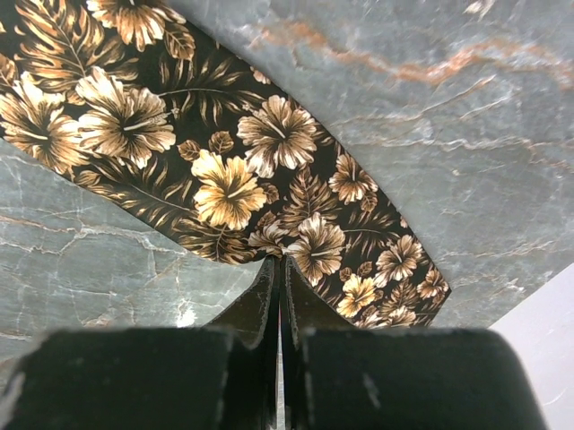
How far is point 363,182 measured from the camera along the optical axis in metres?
0.15

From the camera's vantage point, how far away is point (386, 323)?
8.00 inches

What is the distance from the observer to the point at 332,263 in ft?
0.56

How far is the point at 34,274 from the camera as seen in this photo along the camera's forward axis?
0.499 ft

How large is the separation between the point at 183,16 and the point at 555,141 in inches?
6.83

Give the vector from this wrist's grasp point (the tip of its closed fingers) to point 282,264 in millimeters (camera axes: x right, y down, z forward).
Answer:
(1, -2, -17)

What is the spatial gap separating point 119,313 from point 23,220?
65 millimetres

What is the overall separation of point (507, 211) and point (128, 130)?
188mm

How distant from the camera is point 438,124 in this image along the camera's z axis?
148 millimetres

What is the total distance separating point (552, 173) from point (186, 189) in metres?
0.18

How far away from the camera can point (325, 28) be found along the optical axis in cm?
11.8

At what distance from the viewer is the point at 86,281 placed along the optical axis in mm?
160

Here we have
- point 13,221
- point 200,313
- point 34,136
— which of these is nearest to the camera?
point 34,136

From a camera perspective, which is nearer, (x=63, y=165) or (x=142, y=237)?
(x=63, y=165)

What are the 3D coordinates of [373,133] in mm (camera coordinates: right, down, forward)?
(36, -34, 145)

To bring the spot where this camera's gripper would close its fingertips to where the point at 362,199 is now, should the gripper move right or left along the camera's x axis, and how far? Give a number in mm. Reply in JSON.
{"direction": "right", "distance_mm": 36}

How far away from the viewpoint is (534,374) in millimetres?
330

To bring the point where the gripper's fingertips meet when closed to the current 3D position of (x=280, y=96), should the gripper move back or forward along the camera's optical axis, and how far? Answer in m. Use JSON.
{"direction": "back", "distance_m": 0.023}

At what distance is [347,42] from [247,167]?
5.7 cm

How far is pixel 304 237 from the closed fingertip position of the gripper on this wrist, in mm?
17

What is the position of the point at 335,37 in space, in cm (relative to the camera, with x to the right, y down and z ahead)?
(1.7, -6.2, 12.0)

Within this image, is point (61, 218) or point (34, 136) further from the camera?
point (61, 218)

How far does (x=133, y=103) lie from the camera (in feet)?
0.37

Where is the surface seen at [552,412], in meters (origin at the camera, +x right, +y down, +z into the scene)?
(0.308, 0.226, 0.400)

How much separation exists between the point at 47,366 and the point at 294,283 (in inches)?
3.17

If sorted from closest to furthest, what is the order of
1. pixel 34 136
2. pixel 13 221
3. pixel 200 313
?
pixel 34 136
pixel 13 221
pixel 200 313

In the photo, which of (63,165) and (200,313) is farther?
(200,313)
